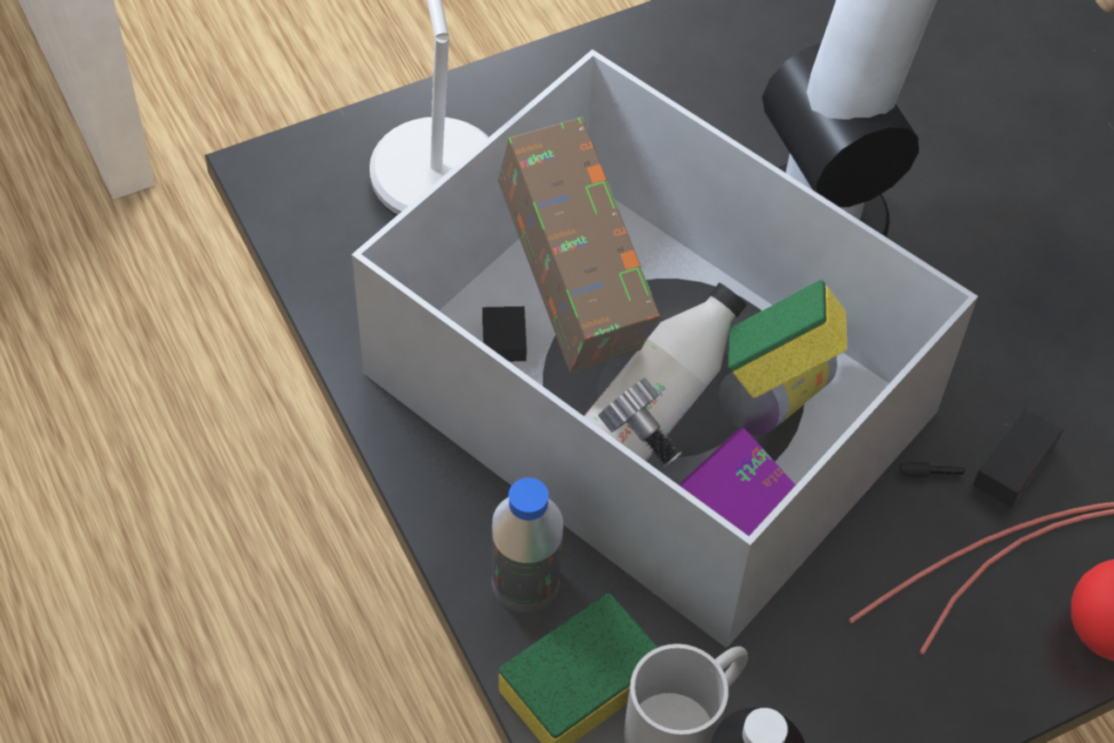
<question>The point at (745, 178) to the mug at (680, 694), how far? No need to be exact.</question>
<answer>44 centimeters</answer>
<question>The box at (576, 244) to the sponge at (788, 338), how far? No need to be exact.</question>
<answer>18 centimeters</answer>
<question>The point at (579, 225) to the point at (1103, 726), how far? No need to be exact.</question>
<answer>122 centimeters</answer>
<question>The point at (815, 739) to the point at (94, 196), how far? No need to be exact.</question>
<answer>165 centimeters</answer>
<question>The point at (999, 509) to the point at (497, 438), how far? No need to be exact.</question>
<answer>43 centimeters</answer>
